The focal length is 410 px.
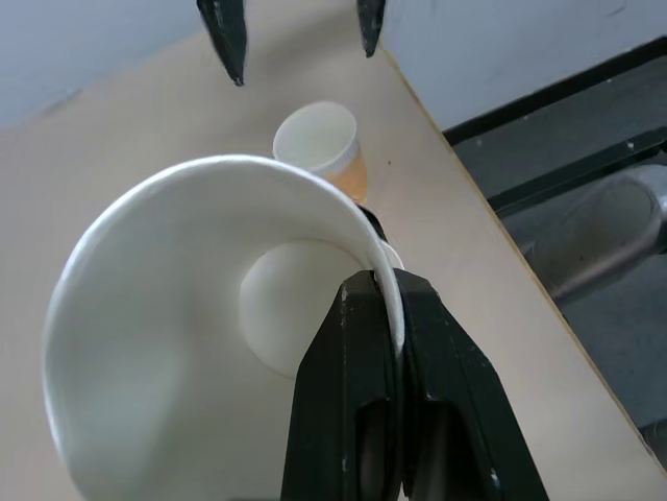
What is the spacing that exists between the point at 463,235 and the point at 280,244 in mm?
249

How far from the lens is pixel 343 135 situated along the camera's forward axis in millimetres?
330

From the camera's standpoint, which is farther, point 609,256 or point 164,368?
point 609,256

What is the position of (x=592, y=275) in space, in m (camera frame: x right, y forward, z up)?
(0.296, 0.468, -0.026)

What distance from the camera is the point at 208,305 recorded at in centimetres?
12.9

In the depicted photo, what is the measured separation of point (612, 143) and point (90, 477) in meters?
1.296

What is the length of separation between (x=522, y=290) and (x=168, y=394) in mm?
279

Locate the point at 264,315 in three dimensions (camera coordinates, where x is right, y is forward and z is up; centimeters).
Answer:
(-2.3, 13.6, -2.1)

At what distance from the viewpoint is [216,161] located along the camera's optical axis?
69 mm

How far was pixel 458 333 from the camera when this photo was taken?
0.220 ft

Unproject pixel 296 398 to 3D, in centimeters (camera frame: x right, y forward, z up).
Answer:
(-0.6, 6.0, -2.1)

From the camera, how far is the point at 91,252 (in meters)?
0.072

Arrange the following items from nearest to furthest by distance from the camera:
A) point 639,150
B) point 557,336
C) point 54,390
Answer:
1. point 54,390
2. point 557,336
3. point 639,150

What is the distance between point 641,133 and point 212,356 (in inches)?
50.67

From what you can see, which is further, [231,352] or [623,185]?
[623,185]

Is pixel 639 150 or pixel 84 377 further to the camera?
pixel 639 150

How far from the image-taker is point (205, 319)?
0.421ft

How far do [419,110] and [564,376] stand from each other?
0.279 metres

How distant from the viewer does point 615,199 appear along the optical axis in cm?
41.9

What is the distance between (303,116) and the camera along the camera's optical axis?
0.345 m

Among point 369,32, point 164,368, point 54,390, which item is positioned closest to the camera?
point 54,390

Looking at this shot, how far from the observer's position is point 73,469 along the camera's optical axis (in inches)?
2.79

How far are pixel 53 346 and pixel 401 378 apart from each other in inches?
2.42
